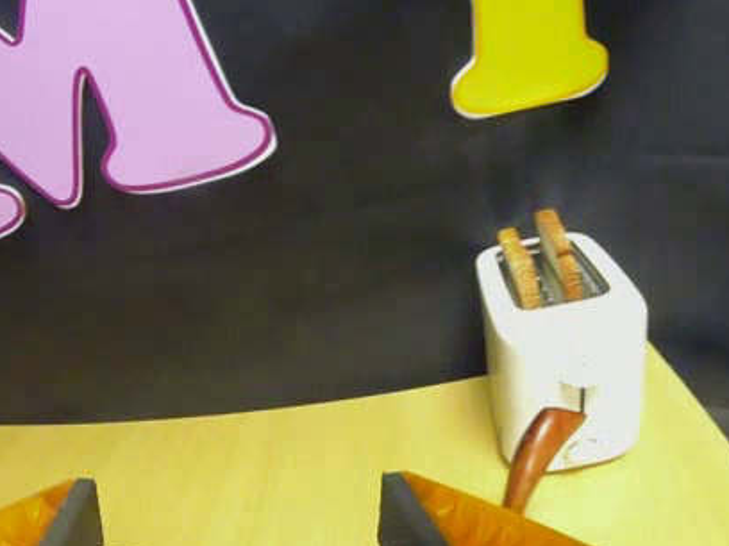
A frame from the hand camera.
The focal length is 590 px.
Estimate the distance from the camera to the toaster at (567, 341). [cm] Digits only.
40.9
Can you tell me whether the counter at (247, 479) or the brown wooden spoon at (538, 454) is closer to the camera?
brown wooden spoon
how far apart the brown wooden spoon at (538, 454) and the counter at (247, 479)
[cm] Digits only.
34.4
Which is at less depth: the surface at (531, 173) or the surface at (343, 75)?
surface at (343, 75)
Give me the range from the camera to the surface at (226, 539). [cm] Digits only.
45.9
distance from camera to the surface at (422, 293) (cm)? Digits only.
58.2
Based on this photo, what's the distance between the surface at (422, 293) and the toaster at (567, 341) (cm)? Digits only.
19.9
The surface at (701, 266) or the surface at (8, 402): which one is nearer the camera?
surface at (701, 266)
